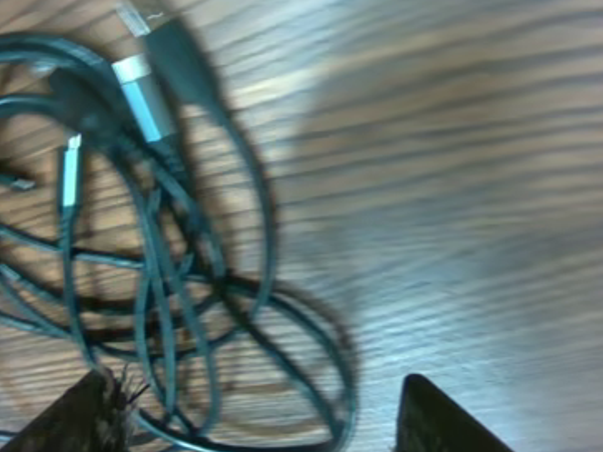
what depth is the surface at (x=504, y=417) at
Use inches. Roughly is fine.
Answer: That's 8 in.
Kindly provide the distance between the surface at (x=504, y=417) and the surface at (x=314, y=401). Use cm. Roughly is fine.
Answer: Approximately 7 cm.
